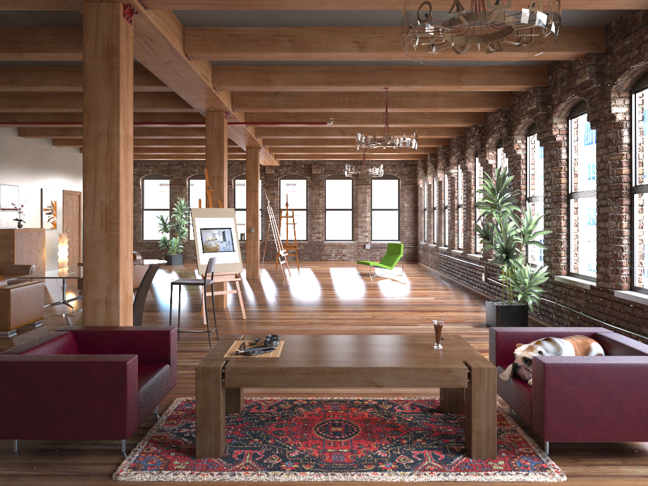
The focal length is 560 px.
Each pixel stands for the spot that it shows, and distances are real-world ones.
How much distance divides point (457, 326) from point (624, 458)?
160 inches

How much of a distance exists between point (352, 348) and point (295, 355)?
0.41 meters

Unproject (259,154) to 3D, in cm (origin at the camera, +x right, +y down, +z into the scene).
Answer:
(-154, -151, 1340)

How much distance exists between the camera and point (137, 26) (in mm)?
4882

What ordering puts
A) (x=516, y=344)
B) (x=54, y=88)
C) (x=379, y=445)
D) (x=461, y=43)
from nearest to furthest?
(x=461, y=43)
(x=379, y=445)
(x=516, y=344)
(x=54, y=88)

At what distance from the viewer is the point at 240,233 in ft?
59.5

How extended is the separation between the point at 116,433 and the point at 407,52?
2.71 m

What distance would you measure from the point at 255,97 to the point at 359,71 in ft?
6.94

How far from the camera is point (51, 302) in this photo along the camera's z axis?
371 inches

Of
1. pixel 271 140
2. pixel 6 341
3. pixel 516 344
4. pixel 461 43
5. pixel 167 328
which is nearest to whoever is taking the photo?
pixel 461 43

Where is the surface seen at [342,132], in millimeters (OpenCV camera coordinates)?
(375, -1755, 11643)

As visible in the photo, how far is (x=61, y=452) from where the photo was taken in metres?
3.38

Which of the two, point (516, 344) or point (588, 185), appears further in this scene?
point (588, 185)

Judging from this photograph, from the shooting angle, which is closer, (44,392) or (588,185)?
(44,392)

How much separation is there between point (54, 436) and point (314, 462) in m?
1.49

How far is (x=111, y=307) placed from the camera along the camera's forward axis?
14.1 feet

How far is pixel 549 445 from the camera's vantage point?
3.48 m

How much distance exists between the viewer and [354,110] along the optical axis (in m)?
8.86

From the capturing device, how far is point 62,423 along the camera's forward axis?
126 inches

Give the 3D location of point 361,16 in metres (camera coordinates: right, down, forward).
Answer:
(0.37, -1.96, 5.49)

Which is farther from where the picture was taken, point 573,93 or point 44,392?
point 573,93

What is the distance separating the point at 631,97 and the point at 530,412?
377cm

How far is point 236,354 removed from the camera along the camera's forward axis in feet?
11.5
